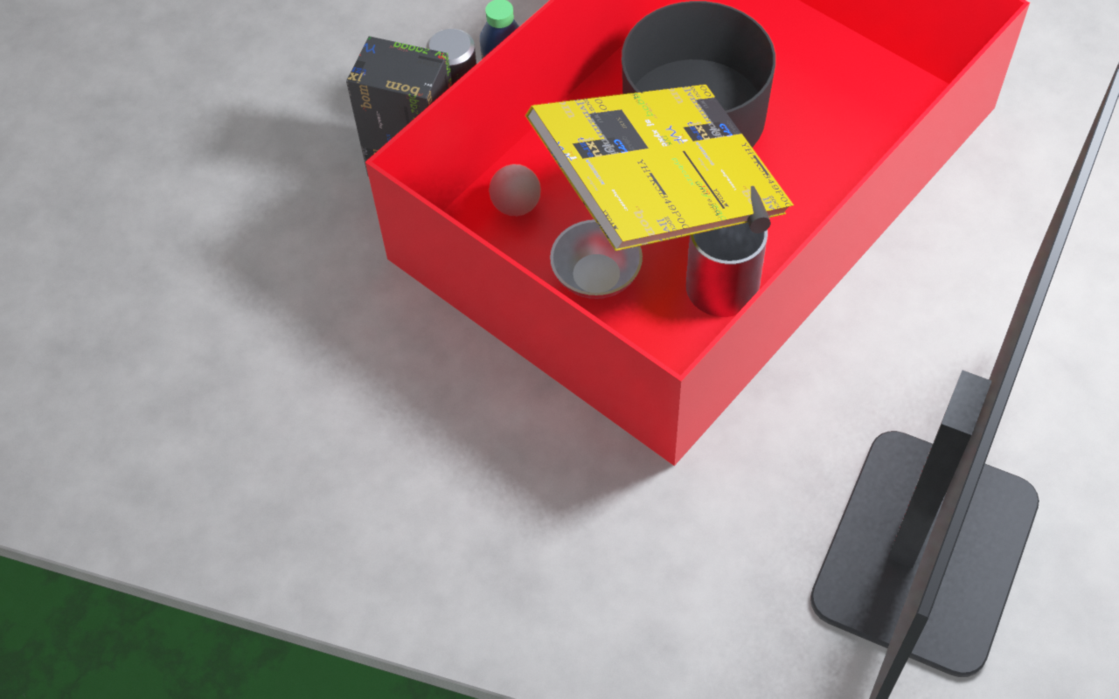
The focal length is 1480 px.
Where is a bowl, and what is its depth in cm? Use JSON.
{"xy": [593, 262], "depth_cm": 160.8}
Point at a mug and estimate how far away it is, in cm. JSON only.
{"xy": [723, 278], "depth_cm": 150.9}
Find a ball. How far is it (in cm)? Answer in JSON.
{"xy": [515, 190], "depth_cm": 160.4}
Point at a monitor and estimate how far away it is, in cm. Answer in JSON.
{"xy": [995, 518], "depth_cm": 143.3}
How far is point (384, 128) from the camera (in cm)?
160.0
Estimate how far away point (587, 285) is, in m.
1.593
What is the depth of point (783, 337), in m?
1.540
